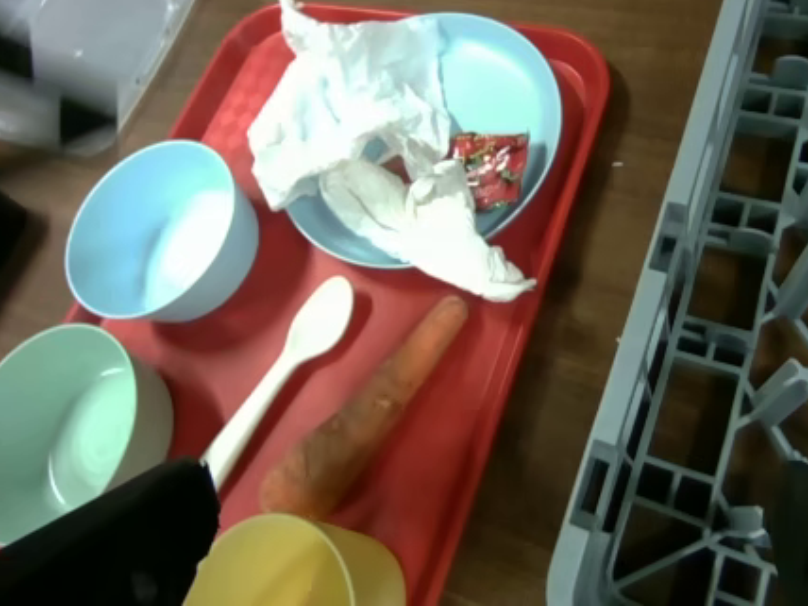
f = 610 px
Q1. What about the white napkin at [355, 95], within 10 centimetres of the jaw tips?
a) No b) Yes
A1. a

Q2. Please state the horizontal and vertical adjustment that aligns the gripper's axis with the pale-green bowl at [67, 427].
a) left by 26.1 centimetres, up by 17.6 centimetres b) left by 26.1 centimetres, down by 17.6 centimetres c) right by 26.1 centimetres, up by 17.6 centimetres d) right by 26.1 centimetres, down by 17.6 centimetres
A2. b

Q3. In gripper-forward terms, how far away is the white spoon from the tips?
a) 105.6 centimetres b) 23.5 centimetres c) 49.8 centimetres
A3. b

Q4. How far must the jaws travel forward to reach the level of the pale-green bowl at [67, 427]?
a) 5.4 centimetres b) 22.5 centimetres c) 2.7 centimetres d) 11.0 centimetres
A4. b

